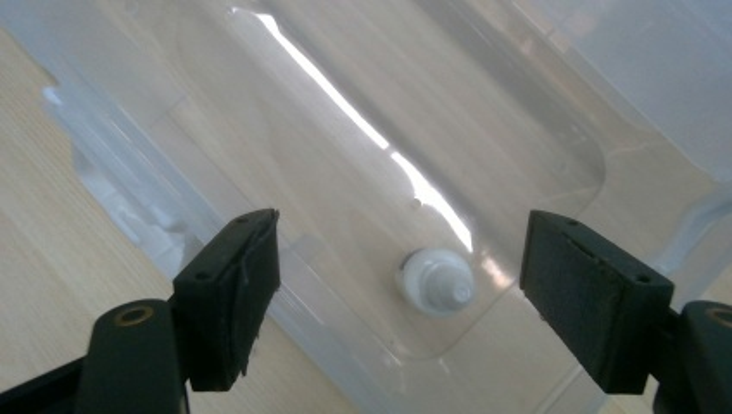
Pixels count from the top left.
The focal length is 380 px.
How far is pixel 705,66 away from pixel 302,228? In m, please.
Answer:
about 0.269 m
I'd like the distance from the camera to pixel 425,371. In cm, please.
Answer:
about 21.1 cm
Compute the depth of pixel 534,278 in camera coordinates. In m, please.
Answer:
about 0.099 m
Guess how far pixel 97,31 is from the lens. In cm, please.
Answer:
about 22.4 cm
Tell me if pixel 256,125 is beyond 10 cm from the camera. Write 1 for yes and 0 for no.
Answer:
1
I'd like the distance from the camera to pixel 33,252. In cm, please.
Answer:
about 21.1 cm
